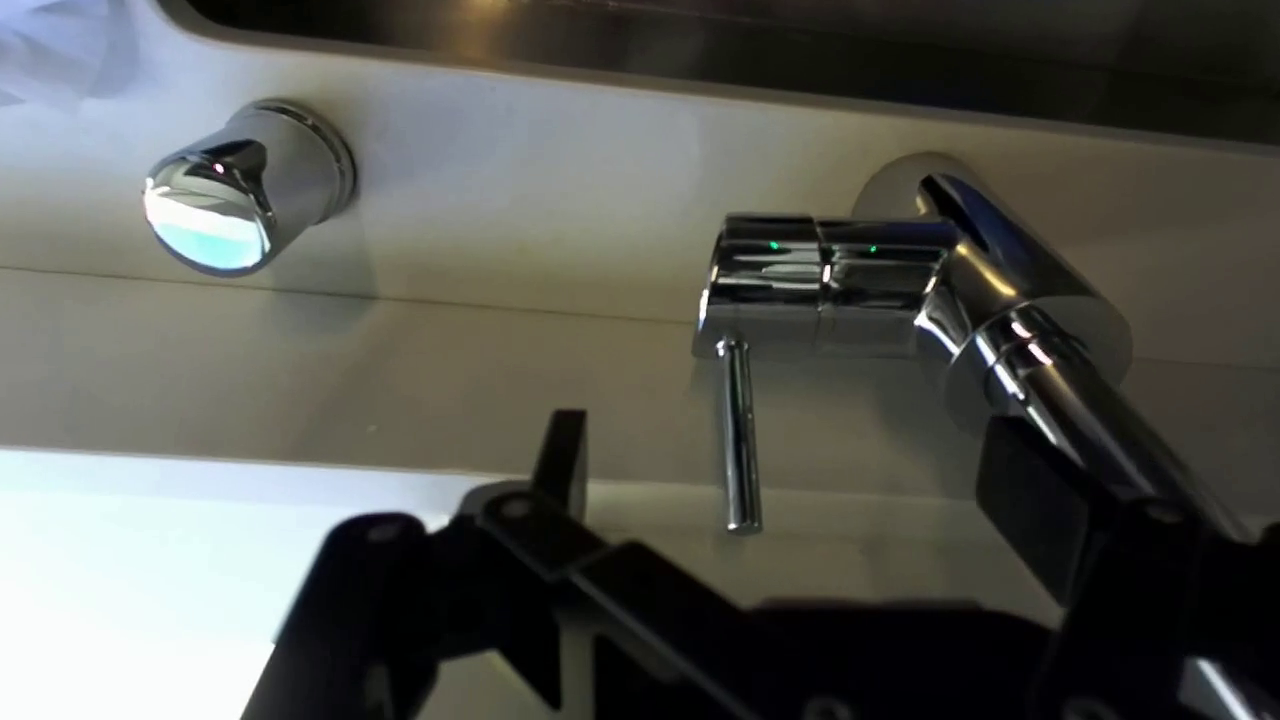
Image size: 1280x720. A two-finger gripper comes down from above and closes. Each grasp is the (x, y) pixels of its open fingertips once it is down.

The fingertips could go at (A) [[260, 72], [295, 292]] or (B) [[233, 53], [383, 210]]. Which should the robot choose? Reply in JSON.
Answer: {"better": "A", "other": "slips"}

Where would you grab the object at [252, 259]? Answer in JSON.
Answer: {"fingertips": [[177, 104], [328, 252]]}

